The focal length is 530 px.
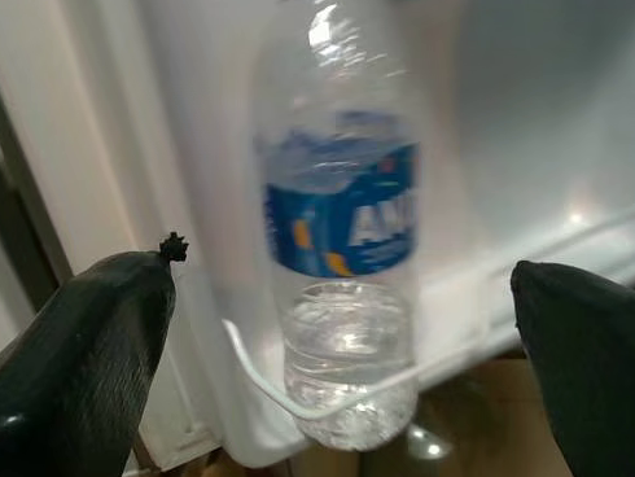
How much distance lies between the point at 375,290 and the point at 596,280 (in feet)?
0.420

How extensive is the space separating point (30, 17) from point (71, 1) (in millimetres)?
15

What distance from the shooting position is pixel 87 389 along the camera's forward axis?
0.064m

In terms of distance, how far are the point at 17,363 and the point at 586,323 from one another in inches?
3.02

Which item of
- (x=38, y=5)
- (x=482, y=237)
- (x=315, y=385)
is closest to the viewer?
(x=38, y=5)

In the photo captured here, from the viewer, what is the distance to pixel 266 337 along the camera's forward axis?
241mm

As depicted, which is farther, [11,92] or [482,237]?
[482,237]

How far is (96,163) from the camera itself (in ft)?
0.611

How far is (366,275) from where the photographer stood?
0.205 metres

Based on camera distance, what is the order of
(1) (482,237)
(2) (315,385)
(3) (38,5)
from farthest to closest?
1. (1) (482,237)
2. (2) (315,385)
3. (3) (38,5)

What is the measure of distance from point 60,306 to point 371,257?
0.461 feet

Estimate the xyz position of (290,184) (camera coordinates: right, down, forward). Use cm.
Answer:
(-0.9, -1.9, 18.7)

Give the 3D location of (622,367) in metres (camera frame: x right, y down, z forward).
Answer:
(0.040, 0.017, 0.071)

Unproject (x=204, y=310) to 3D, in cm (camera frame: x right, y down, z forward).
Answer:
(-4.7, 3.0, 22.2)

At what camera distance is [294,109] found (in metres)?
0.179

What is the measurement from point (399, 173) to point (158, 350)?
11.8cm

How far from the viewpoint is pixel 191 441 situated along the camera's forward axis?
0.874 ft

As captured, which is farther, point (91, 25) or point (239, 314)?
point (239, 314)

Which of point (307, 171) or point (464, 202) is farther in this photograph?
point (464, 202)

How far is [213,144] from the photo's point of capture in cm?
20.5

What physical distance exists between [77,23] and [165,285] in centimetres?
11.3

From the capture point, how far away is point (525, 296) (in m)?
0.099

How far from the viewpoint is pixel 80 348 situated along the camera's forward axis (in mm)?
64
